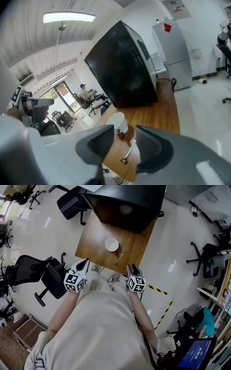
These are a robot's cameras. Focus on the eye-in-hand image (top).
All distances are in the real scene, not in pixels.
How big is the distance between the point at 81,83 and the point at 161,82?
5112 mm

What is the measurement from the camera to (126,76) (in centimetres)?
33.8

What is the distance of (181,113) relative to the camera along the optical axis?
708 millimetres

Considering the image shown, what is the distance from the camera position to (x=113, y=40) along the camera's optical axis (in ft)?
0.855

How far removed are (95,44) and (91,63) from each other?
266.5 centimetres

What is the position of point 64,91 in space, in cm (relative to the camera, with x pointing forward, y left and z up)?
(430.8, 393.3, 9.7)

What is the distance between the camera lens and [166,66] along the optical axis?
1010mm

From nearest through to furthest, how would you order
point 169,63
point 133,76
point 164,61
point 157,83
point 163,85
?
point 133,76 < point 163,85 < point 157,83 < point 169,63 < point 164,61

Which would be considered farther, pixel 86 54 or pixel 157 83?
pixel 86 54

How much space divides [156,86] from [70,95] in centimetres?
569.7

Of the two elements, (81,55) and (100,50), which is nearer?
(100,50)

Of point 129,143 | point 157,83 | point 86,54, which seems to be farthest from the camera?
point 86,54

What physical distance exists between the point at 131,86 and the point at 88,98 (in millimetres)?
2653

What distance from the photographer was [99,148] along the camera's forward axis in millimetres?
62

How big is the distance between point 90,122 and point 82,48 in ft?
11.280

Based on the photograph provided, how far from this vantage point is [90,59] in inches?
15.80

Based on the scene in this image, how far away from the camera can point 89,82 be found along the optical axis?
388.7cm

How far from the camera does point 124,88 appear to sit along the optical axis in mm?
390

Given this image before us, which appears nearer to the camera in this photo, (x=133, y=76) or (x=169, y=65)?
(x=133, y=76)

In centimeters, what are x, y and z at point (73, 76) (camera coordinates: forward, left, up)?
(449.6, 322.1, 121.5)

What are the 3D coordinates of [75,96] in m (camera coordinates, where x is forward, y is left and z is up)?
(2.423, 1.614, -0.160)

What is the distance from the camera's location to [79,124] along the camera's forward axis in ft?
8.717

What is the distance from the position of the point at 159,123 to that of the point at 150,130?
0.811 feet
